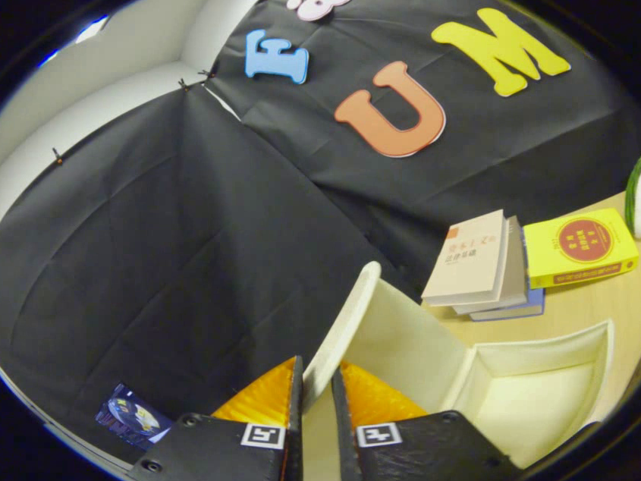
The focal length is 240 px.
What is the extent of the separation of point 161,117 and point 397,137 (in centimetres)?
107.0

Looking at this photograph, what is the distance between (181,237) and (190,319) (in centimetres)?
33.1

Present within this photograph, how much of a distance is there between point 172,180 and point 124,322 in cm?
63.3

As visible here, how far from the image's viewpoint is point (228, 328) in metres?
0.754

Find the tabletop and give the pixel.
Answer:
(629,300)

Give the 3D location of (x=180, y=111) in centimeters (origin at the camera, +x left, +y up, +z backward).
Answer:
(69.5, 74.8, -89.1)

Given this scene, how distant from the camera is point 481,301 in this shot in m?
0.385

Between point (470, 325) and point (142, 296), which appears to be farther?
point (142, 296)

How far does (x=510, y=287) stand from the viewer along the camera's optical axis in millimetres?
342

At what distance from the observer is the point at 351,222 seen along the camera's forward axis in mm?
996

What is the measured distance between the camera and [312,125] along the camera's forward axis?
88.6 cm

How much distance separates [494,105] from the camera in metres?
0.443

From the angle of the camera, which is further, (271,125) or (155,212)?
(271,125)

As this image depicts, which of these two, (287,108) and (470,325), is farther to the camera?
(287,108)

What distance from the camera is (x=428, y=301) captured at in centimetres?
49.0

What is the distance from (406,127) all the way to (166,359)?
120.2 centimetres

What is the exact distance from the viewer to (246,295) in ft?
2.664

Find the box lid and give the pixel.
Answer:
(354, 317)

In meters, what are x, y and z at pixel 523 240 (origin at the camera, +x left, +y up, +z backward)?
(-0.454, 0.007, -0.405)
